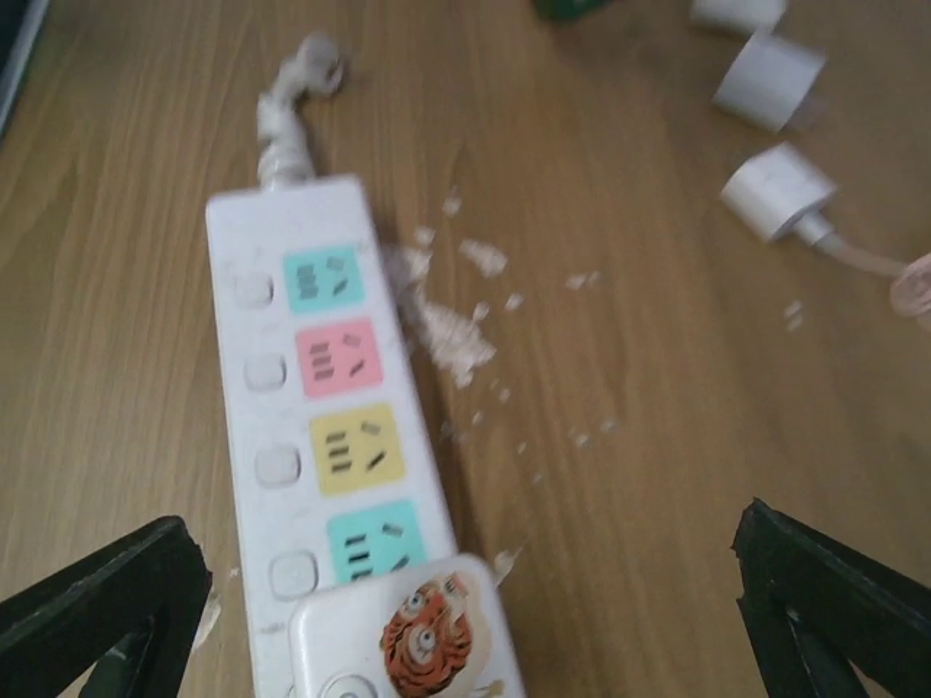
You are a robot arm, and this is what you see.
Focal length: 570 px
to reach the white tiger-print adapter at column 413, row 633 the gripper should move how much each direction in its frame
I need it in metres. 0.015 m left / 0.059 m down / 0.028 m forward
how far r the fingers from the socket at column 298, row 364
I need it in metres. ~0.167 m
